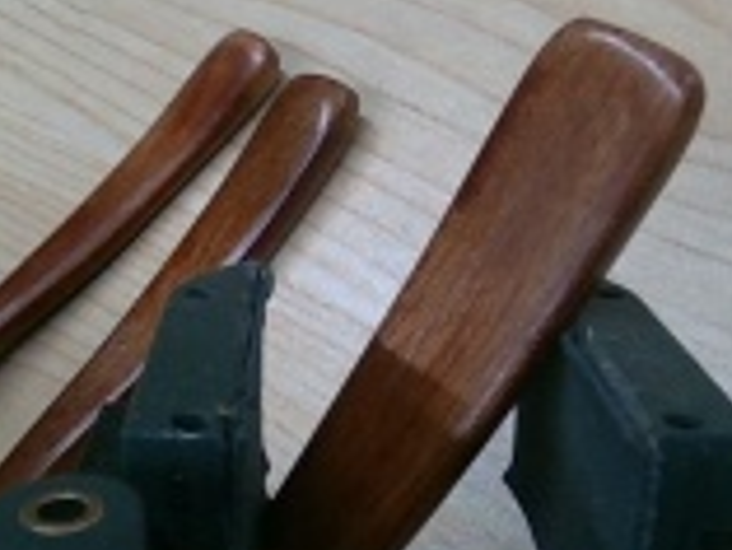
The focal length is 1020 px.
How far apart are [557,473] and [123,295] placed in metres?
0.10

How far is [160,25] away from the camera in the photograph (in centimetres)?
20.4

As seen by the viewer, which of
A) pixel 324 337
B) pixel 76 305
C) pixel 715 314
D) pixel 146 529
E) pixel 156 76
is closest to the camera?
pixel 146 529

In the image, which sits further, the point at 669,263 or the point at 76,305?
the point at 76,305

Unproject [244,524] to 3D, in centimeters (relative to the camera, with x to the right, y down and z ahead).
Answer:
(-0.9, 1.8, 7.3)

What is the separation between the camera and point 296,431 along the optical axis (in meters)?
0.14

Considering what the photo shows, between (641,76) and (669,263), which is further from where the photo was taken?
(669,263)

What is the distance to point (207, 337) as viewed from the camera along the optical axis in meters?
0.08

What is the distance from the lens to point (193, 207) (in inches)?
6.81

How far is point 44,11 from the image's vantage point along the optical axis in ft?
0.73

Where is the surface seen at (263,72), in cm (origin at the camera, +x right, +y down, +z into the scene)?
(-1.8, -3.5, 17.5)

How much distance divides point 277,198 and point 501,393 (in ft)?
0.28

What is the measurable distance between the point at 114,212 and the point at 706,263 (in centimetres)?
9.6

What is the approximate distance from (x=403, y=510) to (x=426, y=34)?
0.11 meters

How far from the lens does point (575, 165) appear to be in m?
0.08

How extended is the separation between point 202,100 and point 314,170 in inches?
1.10

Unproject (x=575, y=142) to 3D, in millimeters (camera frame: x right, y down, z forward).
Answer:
(16, -10, 81)

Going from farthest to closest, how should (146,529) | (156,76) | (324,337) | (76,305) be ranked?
1. (156,76)
2. (76,305)
3. (324,337)
4. (146,529)

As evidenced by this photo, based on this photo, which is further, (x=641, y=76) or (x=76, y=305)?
(x=76, y=305)

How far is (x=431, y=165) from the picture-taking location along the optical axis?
15.9cm

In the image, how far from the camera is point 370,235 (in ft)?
0.51

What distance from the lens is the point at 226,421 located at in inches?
2.79
